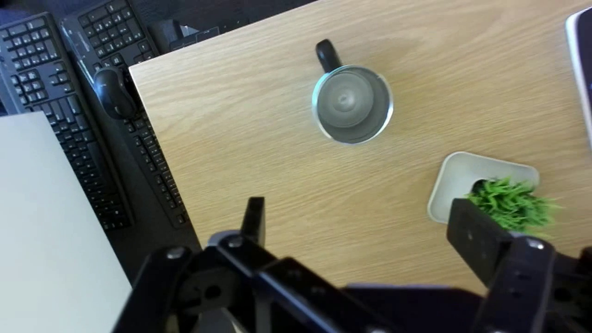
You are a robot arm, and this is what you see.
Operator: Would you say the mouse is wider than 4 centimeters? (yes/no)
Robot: Yes.
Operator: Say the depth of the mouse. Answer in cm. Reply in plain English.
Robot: The depth of the mouse is 61.4 centimeters.
